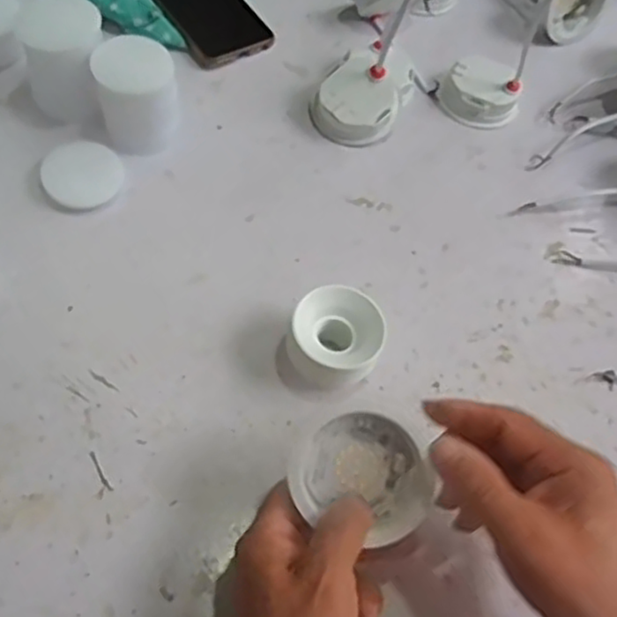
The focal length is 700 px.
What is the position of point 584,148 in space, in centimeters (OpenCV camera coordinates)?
(22.5, -13.4, 61.9)

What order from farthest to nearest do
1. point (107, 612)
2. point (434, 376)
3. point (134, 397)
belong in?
1. point (434, 376)
2. point (134, 397)
3. point (107, 612)

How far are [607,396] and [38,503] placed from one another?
37.0 centimetres

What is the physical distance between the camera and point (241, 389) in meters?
0.46

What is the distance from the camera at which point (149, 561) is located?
39.2 cm

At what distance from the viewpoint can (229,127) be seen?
56.1 centimetres

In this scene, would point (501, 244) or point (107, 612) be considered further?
point (501, 244)

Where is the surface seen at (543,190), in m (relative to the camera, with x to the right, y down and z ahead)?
(0.180, -0.093, 0.579)

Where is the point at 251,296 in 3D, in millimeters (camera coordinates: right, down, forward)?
(-41, -8, 489)

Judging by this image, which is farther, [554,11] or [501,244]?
[554,11]

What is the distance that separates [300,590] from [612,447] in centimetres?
25.3

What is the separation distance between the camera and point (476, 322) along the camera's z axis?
51.3 cm

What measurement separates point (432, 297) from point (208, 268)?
0.16m

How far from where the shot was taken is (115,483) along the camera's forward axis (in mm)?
408

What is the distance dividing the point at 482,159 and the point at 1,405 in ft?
1.36

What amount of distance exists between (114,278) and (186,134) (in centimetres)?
14.0

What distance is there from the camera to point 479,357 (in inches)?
19.58

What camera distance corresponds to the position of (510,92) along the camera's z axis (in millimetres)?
604

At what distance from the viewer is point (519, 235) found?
55.6 cm

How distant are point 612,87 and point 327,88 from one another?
25.2cm

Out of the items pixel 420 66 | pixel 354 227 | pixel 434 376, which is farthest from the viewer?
pixel 420 66

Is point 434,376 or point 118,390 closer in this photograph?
point 118,390

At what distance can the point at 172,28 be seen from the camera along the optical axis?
58.8cm
